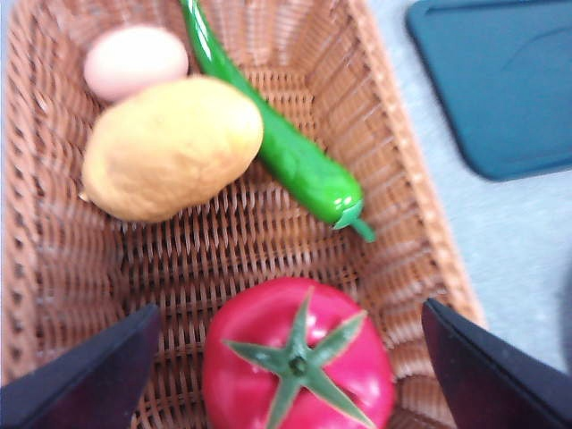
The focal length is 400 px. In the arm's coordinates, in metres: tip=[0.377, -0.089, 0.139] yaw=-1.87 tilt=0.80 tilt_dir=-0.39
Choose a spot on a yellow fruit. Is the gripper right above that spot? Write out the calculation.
Yellow fruit: at (171, 147)
Spot straight below the gripper: (287, 331)
Error right in the image ≈ -0.054 m
Error up in the image ≈ 0.085 m
Image right, in the arm's axes = (cos(yaw), sin(yaw)) = (cos(-1.87), sin(-1.87)) = (-0.295, -0.956)
Image up, in the arm's axes = (-sin(yaw), cos(yaw)) = (0.956, -0.295)
Move = error right * image right + error up * image up = -0.054 * (-0.295, -0.956) + 0.085 * (0.956, -0.295) = (0.097, 0.027) m
Target = tip + move = (0.377, -0.089) + (0.097, 0.027) = (0.474, -0.062) m
Length of the move = sqrt(0.097^2 + 0.027^2) = 0.101 m
Lined up (within 0.02 m)? 0.101 >= 0.02, so no
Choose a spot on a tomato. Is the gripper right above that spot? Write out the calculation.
Tomato: at (299, 366)
Spot straight below the gripper: (287, 331)
Error right in the image ≈ 0.004 m
Error up in the image ≈ -0.012 m
Image right, in the arm's axes = (cos(yaw), sin(yaw)) = (cos(-1.87), sin(-1.87)) = (-0.295, -0.956)
Image up, in the arm's axes = (-sin(yaw), cos(yaw)) = (0.956, -0.295)
Move = error right * image right + error up * image up = 0.004 * (-0.295, -0.956) + (-0.012) * (0.956, -0.295) = (-0.013, 0.000) m
Target = tip + move = (0.377, -0.089) + (-0.013, 0.000) = (0.364, -0.089) m
Length of the move = sqrt((-0.013)^2 + 0.000^2) = 0.013 m
Lined up (within 0.02 m)? 0.013 < 0.02, so yes
